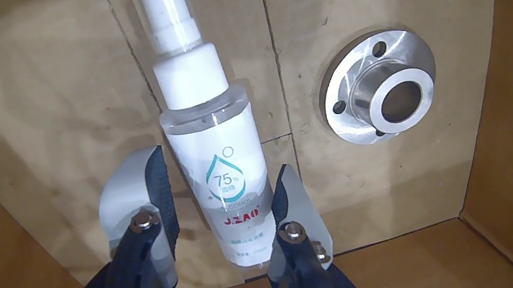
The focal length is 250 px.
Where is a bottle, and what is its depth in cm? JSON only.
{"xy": [207, 123], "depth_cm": 10.3}
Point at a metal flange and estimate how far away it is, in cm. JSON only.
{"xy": [378, 88], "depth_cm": 12.2}
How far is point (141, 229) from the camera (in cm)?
9.2
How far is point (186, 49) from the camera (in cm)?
9.6
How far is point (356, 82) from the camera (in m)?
0.13
